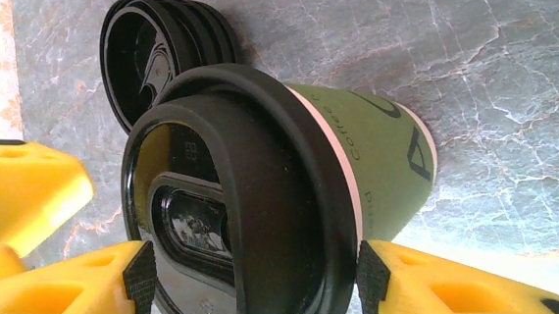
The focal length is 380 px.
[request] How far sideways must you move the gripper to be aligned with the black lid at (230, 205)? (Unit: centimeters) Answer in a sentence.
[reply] I'd say 0.6cm left.
